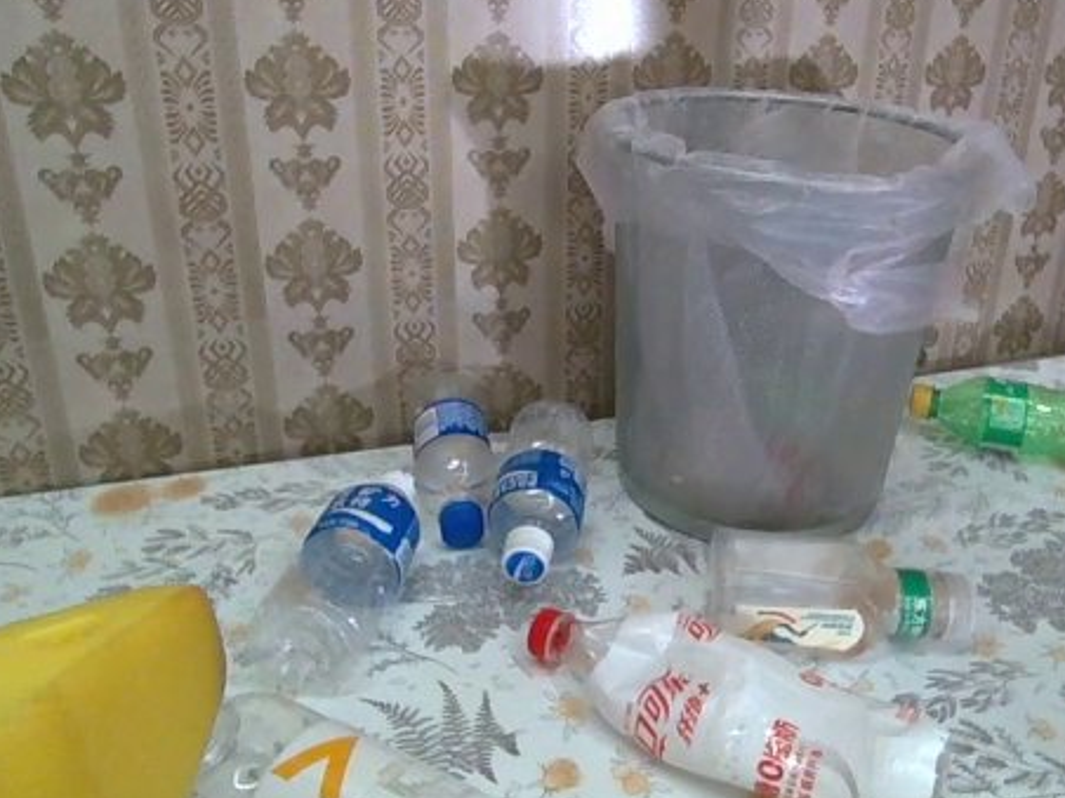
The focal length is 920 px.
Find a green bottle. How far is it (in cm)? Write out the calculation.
Location: (1030, 420)
Edges: (1003, 447), (1016, 382)
Span in the image = sqrt((1016 - 1003)**2 + (447 - 382)**2) = 66 px
Physical span ~ 5.5 cm
Distance from the camera = focal length * physical span / span in the image = 920 * 5.5 / 66 = 76.7 cm
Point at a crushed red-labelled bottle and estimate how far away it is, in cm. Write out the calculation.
Location: (693, 695)
Edges: (530, 625), (931, 795)
Span in the image = sqrt((931 - 530)**2 + (795 - 625)**2) = 436 px
Physical span ~ 23.3 cm
Distance from the camera = focal length * physical span / span in the image = 920 * 23.3 / 436 = 49.2 cm
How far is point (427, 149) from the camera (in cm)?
68.7
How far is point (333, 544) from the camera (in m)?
0.548
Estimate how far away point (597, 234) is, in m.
0.764
